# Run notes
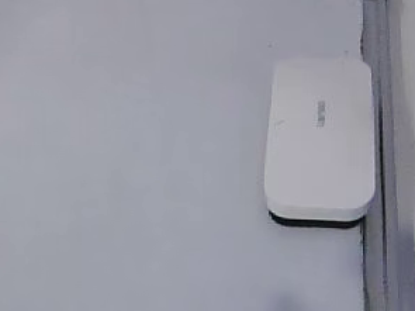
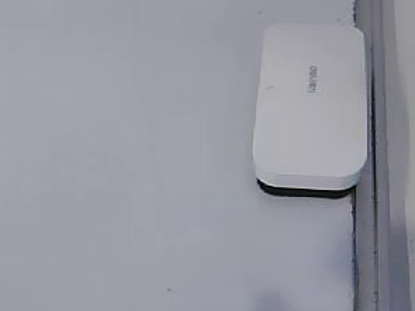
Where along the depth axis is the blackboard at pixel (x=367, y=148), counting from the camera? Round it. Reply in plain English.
The blackboard at pixel (x=367, y=148) has a depth from the camera of 16 inches.

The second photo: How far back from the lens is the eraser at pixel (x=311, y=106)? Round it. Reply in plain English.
The distance between the lens and the eraser at pixel (x=311, y=106) is 16 inches.

